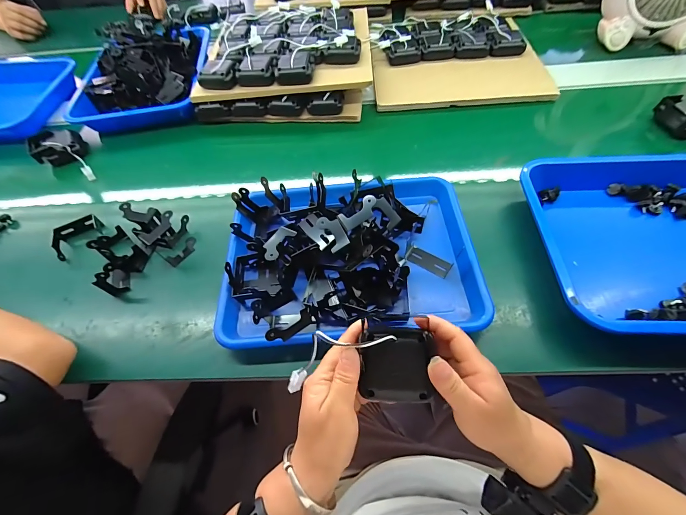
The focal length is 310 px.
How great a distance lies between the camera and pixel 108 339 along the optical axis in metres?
0.394

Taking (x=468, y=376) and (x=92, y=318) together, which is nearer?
(x=468, y=376)

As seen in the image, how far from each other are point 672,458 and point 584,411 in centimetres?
26.2

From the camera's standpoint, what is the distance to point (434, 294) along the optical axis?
1.326 feet

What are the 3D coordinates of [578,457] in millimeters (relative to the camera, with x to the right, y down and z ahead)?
(205, 175, 272)

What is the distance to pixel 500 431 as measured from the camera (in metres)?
0.262

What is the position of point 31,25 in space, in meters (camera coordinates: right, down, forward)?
(-0.904, -0.673, 0.904)

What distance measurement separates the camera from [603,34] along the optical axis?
2.236 ft

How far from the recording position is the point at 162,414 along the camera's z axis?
569 millimetres

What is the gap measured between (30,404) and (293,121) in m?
0.572

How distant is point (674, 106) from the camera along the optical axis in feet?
1.734

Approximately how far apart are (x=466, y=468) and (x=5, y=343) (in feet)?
1.815

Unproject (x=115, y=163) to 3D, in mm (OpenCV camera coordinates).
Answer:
(-439, -181, 602)

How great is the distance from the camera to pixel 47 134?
2.056 ft

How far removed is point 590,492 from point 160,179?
723mm

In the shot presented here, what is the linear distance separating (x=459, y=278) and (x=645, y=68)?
0.872m

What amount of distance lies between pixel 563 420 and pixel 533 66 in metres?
1.013

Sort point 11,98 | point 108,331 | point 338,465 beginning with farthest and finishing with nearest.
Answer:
1. point 11,98
2. point 108,331
3. point 338,465

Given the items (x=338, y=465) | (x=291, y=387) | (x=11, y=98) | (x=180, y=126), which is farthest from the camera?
(x=11, y=98)

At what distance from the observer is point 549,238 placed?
1.290 feet

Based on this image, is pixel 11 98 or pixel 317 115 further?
pixel 11 98

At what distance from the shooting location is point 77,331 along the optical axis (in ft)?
1.332

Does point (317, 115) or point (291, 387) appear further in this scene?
point (317, 115)
